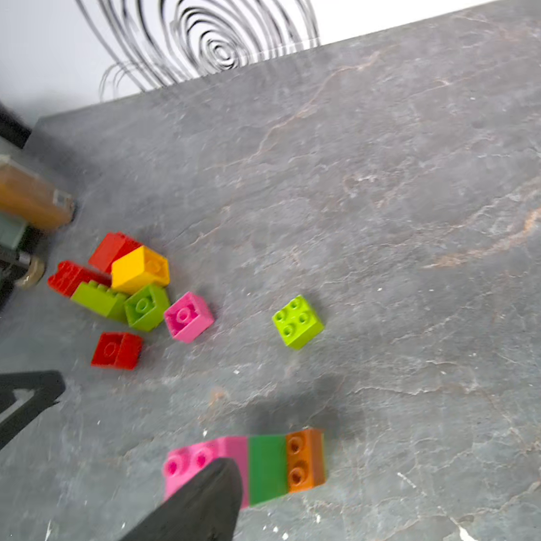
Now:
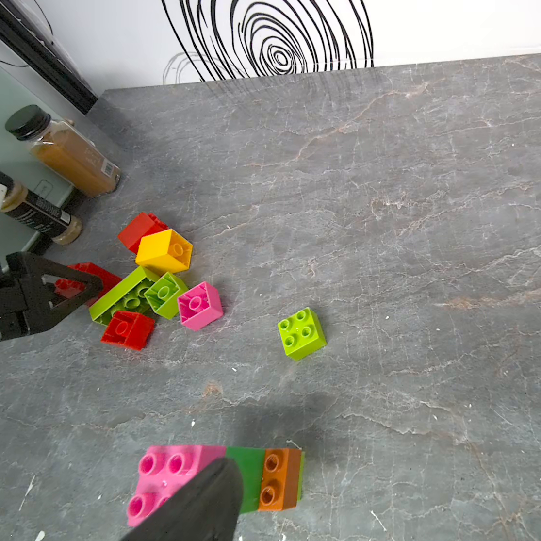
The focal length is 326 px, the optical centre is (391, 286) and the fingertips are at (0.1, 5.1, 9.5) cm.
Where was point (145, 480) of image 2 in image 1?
[172, 481]
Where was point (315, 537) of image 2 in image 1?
[348, 510]
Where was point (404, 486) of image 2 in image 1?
[425, 442]
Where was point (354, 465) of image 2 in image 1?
[374, 434]
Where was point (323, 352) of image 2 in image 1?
[323, 335]
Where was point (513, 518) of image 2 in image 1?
[532, 447]
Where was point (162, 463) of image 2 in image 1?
[187, 462]
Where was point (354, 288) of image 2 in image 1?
[342, 268]
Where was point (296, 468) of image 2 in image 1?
[318, 447]
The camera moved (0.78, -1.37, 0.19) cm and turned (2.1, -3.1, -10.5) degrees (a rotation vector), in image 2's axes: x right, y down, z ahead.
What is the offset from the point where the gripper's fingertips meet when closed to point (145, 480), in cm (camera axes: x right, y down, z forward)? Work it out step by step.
Same point in image 1: (172, 481)
Lens distortion: small
Corrected for the turn = (172, 481) rotated by (-2.1, 3.1, 10.5) degrees = (161, 449)
Shift in y = 449 − 480 = -31 px
Pixels from centre = 449 − 286 = 163 px
Depth = (focal length × move down − pixels from centre × move ahead) ÷ shift = (326 × (-1.37) − 163 × 0.19) ÷ (-31) = (-446.62 − 30.97) ÷ (-31) = -477.59 ÷ (-31) = 15.4 cm
Right of the camera ≈ -11.6 cm
Down from the camera ≈ 8.6 cm
Offset = (right, down, depth) − fingertips = (-11.6, 8.6, 15.4) − (0.1, 5.1, 9.5) = (-11.7, 3.5, 5.9) cm
Between the fingers? no
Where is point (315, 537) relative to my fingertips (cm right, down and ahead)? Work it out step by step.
Same point in image 1: (348, 510)
Lens distortion: small
Corrected for the turn = (348, 510) rotated by (-2.1, 3.1, 10.5) degrees = (323, 516)
Shift in y = 516 − 537 = -21 px
Pixels from centre = 516 − 286 = 230 px
Depth = (focal length × move down − pixels from centre × move ahead) ÷ shift = (326 × (-1.37) − 230 × 0.19) ÷ (-21) = (-446.62 − 43.7) ÷ (-21) = -490.32 ÷ (-21) = 23.3 cm
Right of the camera ≈ -5.5 cm
Down from the camera ≈ 16.8 cm
Offset = (right, down, depth) − fingertips = (-5.5, 16.8, 23.3) − (0.1, 5.1, 9.5) = (-5.6, 11.7, 13.8) cm
Between the fingers? no
